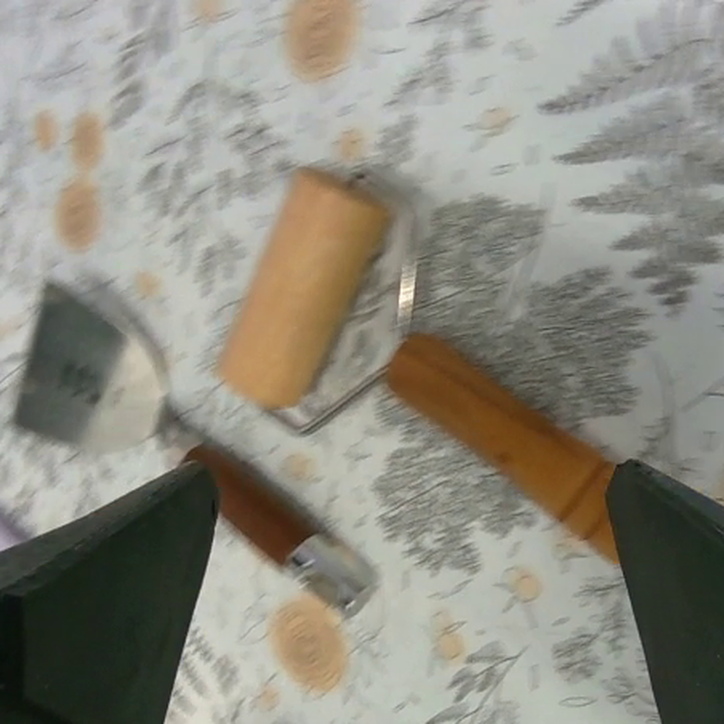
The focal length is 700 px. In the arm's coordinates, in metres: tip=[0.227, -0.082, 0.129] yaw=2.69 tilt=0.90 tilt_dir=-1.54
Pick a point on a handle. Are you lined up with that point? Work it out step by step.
Handle: at (556, 468)
Spot straight below the gripper: (584, 410)
Error right in the picture ≈ -0.001 m
Error up in the picture ≈ -0.017 m
Picture right, in the arm's axes = (cos(yaw), sin(yaw)) = (cos(2.69), sin(2.69)) = (-0.900, 0.436)
Picture up, in the arm's axes = (-sin(yaw), cos(yaw)) = (-0.436, -0.900)
Move = error right * picture right + error up * picture up = -0.001 * (-0.900, 0.436) + (-0.017) * (-0.436, -0.900) = (0.008, 0.015) m
New position = tip + move = (0.227, -0.082) + (0.008, 0.015) = (0.235, -0.067) m
Length of the move = sqrt(0.008^2 + 0.015^2) = 0.017 m
Lined up (within 0.02 m)? 0.017 < 0.02, so yes
